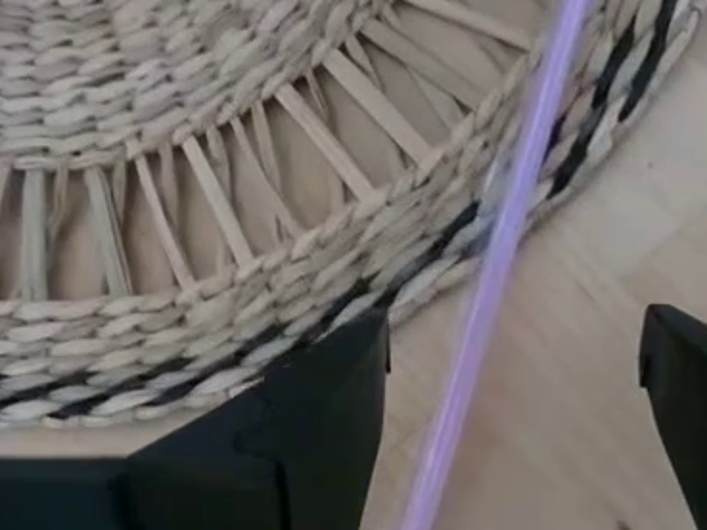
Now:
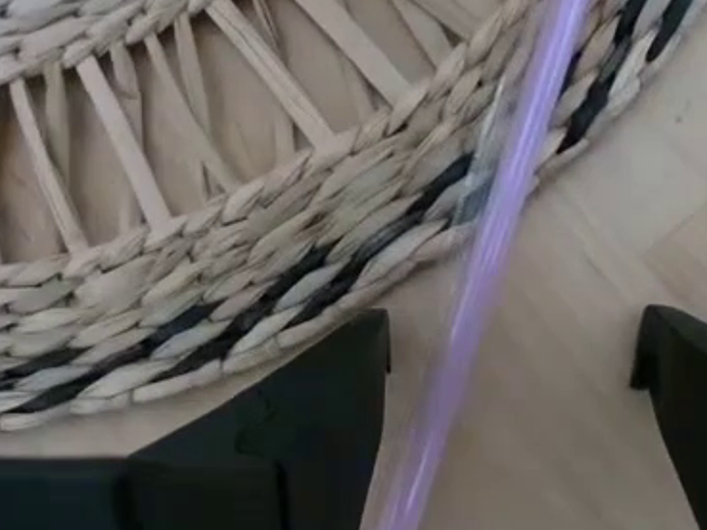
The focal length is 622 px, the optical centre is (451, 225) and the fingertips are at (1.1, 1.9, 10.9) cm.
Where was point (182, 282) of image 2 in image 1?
[262, 307]
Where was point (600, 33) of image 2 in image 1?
[580, 100]
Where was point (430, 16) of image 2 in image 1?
[445, 93]
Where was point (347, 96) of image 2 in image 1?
[383, 159]
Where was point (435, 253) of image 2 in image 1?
[451, 281]
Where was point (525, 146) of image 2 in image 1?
[521, 194]
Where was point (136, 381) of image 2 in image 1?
[232, 382]
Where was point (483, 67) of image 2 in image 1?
[487, 132]
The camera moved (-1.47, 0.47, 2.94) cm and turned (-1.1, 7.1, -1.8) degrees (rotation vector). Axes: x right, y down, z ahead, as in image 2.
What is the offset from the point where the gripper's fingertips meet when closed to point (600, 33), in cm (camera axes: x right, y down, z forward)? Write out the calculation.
Same point in image 1: (580, 100)
Lens distortion: small
Without the rotation = (580, 100) rotated by (1.1, -7.1, 1.8) degrees = (506, 93)
Shift in x = 506 - 600 = -94 px
Pixels from centre = 506 - 451 = 55 px
Depth = (focal length · move right - pixels from centre · move ahead) / shift = (622 · (-1.47) - 55 · 2.94) / (-94) = (-914.34 - 161.7) / (-94) = -1076.04 / (-94) = 11.4 cm
Right of the camera = (x - centre x) · depth / focal length = (600 - 451) · 11.4 / 622 = 2.7 cm
Down from the camera = (y - centre y) · depth / focal length = (33 - 225) · 11.4 / 622 = -3.5 cm
From the fingertips = (right, down, depth) - fingertips = (2.7, -3.5, 11.4) - (1.1, 1.9, 10.9) = (1.6, -5.4, 0.5) cm
Between the fingers? no
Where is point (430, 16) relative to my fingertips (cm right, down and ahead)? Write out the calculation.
Same point in image 1: (445, 93)
Lens distortion: small
Without the rotation = (445, 93) rotated by (1.1, -7.1, 1.8) degrees = (372, 78)
Shift in y = 78 - 16 = 62 px
Pixels from centre = 78 - 225 = -147 px
Depth = (focal length · move down - pixels from centre · move ahead) / shift = (622 · 0.47 - (-147) · 2.94) / 62 = (292.34 - (-432.18)) / 62 = 724.52 / 62 = 11.7 cm
Right of the camera = (x - centre x) · depth / focal length = (430 - 451) · 11.7 / 622 = -0.4 cm
Down from the camera = (y - centre y) · depth / focal length = (16 - 225) · 11.7 / 622 = -3.9 cm
From the fingertips = (right, down, depth) - fingertips = (-0.4, -3.9, 11.7) - (1.1, 1.9, 10.9) = (-1.5, -5.8, 0.8) cm
Between the fingers? no
